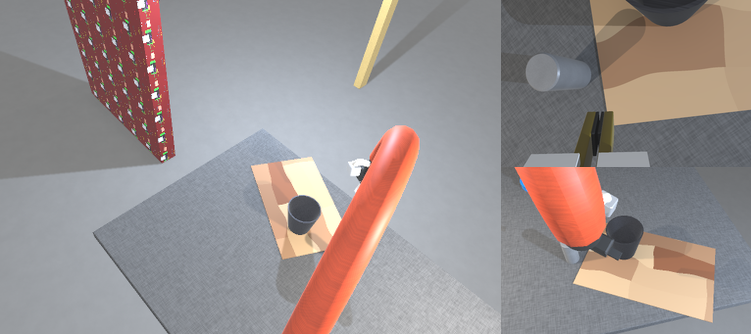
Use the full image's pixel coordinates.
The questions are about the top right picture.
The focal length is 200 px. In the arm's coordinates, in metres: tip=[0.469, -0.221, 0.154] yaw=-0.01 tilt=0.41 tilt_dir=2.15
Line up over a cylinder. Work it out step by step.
Cylinder: at (556, 73)
Going straight down, the gripper lands at: (640, 99)
Gap right in the picture ≈ -0.059 m
Gap up in the picture ≈ 0.028 m
Picture right, in the arm's axes = (cos(yaw), sin(yaw)) = (cos(-0.01), sin(-0.01)) = (1.000, -0.010)
Picture up, in the arm's axes = (-sin(yaw), cos(yaw)) = (0.010, 1.000)
Move = gap right × picture right + gap up × picture up = -0.059 × (1.000, -0.010) + 0.028 × (0.010, 1.000) = (-0.059, 0.029) m
New position = tip + move = (0.469, -0.221) + (-0.059, 0.029) = (0.410, -0.192) m
Distance to move = √((-0.059)² + 0.029²) = 0.066 m
Lined up to begin with (within 0.02 m)? 0.066 ≥ 0.02, so no
